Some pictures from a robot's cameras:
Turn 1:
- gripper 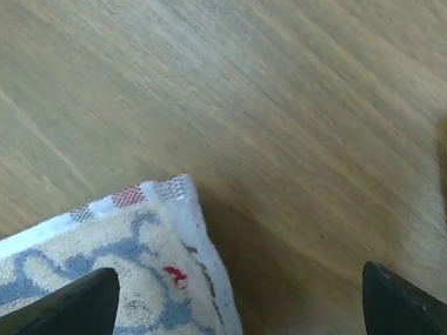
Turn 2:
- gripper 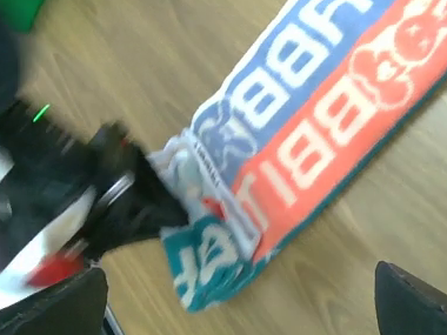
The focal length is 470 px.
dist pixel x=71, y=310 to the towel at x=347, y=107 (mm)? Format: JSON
{"result_mm": 232}
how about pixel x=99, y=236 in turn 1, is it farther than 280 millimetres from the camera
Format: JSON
{"result": false}
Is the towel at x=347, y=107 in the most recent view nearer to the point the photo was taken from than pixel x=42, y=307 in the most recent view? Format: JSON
{"result": false}
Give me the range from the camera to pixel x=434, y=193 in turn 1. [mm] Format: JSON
{"result_mm": 152}
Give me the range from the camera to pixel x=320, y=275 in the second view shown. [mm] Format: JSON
{"result_mm": 307}
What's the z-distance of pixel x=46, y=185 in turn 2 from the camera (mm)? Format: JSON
{"result_mm": 259}
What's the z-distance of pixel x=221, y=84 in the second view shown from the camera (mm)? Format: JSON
{"result_mm": 380}
